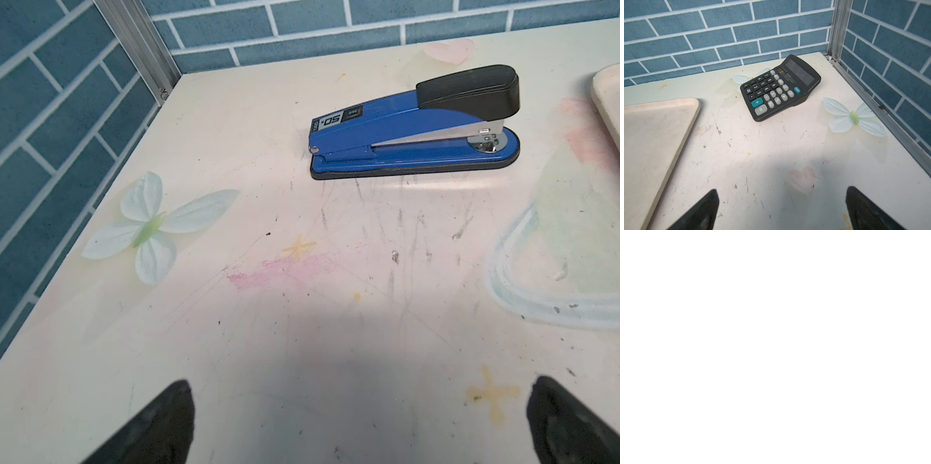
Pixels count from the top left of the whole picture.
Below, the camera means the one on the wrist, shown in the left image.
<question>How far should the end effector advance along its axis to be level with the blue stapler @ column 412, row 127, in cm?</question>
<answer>16.2 cm or so.</answer>
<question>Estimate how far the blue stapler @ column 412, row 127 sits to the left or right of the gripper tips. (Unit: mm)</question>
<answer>Roughly 38 mm to the right for the blue stapler @ column 412, row 127.</answer>
